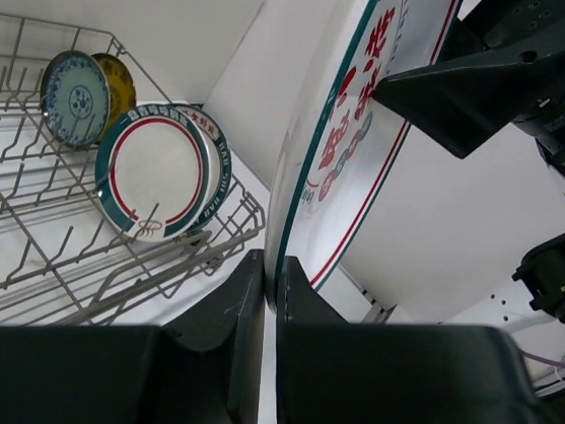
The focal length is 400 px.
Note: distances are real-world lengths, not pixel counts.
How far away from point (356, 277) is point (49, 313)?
2.265 ft

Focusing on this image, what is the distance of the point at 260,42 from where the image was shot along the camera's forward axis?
983mm

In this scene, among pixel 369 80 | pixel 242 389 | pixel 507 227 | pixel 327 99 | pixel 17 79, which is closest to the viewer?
pixel 242 389

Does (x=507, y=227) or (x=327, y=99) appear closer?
(x=327, y=99)

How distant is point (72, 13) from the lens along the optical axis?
64.1 cm

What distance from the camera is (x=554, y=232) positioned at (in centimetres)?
74.7

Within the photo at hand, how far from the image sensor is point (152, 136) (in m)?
0.600

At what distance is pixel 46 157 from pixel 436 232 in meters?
0.758

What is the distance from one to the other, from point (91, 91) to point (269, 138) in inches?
19.12

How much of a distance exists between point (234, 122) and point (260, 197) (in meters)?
0.258

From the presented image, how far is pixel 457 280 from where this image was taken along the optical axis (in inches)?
33.96

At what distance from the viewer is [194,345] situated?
0.138 feet

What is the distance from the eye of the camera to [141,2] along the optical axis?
716 millimetres

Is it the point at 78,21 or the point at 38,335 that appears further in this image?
the point at 78,21

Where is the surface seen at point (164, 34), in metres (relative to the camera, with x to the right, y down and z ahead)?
(-0.240, -0.361, 0.815)

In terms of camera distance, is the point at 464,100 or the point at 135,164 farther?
the point at 135,164

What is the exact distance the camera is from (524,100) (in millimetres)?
222

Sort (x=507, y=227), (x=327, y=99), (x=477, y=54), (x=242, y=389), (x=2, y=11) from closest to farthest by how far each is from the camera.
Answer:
1. (x=242, y=389)
2. (x=327, y=99)
3. (x=477, y=54)
4. (x=2, y=11)
5. (x=507, y=227)

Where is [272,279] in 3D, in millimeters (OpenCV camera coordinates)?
(-3, 21, 124)

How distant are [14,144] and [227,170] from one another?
31.2cm

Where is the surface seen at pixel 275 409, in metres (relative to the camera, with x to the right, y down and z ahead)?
(-0.001, 0.029, 0.058)

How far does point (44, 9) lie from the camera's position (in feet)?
1.991

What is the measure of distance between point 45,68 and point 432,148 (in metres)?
0.740
